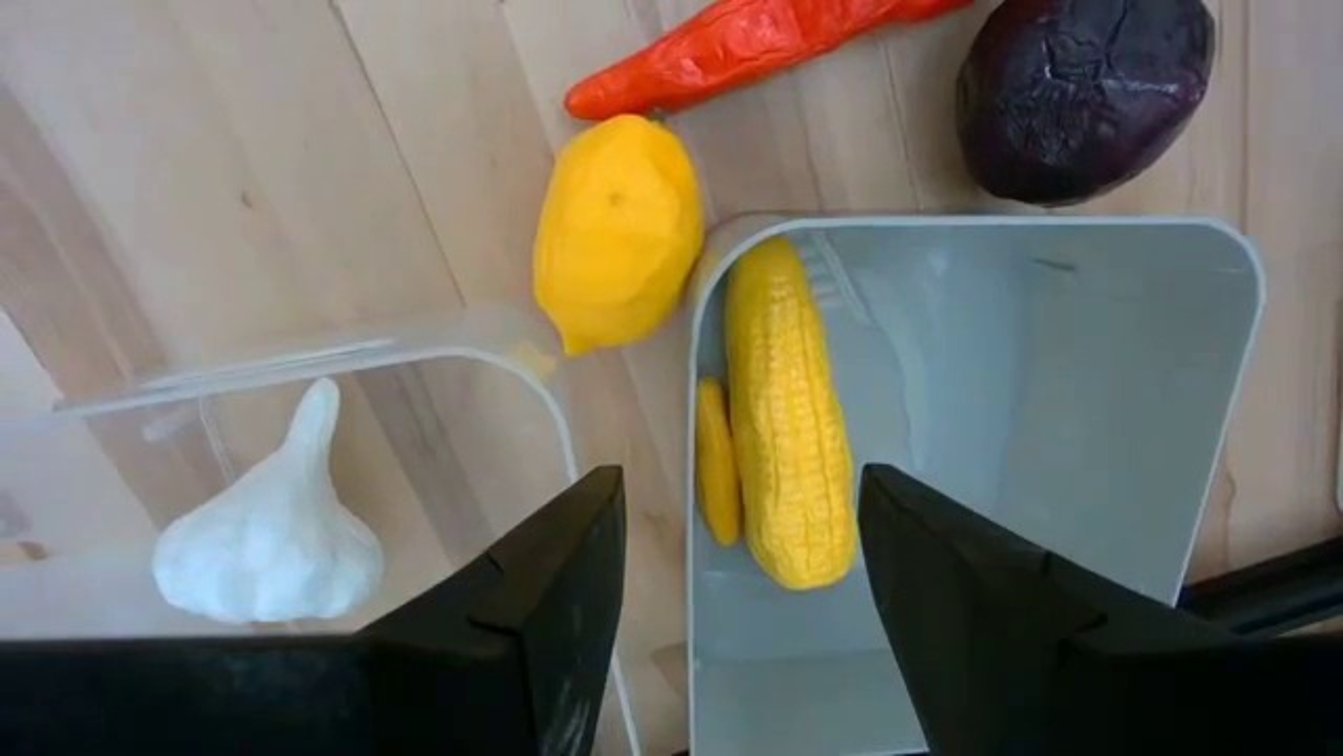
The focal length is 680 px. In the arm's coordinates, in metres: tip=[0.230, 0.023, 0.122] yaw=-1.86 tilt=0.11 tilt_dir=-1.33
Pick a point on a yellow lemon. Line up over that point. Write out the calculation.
Yellow lemon: pixel (615, 232)
Spot straight below the gripper: (675, 324)
Offset right in the image ≈ -0.019 m
Offset up in the image ≈ 0.034 m
Image right, in the arm's axes = (cos(yaw), sin(yaw)) = (cos(-1.86), sin(-1.86)) = (-0.285, -0.958)
Image up, in the arm's axes = (-sin(yaw), cos(yaw)) = (0.958, -0.285)
Move = offset right · image right + offset up · image up = -0.019 · (-0.285, -0.958) + 0.034 · (0.958, -0.285) = (0.038, 0.009) m
Goal = tip + move = (0.230, 0.023) + (0.038, 0.009) = (0.268, 0.032) m
Distance to move = √(0.038² + 0.009²) = 0.039 m
Lined up to begin with (within 0.02 m)? 0.039 ≥ 0.02, so no
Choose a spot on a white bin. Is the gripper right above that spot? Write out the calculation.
White bin: pixel (1092, 421)
Spot straight below the gripper: (675, 324)
Offset right in the image ≈ 0.126 m
Offset up in the image ≈ -0.023 m
Image right, in the arm's axes = (cos(yaw), sin(yaw)) = (cos(-1.86), sin(-1.86)) = (-0.285, -0.958)
Image up, in the arm's axes = (-sin(yaw), cos(yaw)) = (0.958, -0.285)
Move = offset right · image right + offset up · image up = 0.126 · (-0.285, -0.958) + (-0.023) · (0.958, -0.285) = (-0.058, -0.114) m
Goal = tip + move = (0.230, 0.023) + (-0.058, -0.114) = (0.172, -0.091) m
Distance to move = √((-0.058)² + (-0.114)²) = 0.128 m
Lined up (within 0.02 m)? 0.128 ≥ 0.02, so no
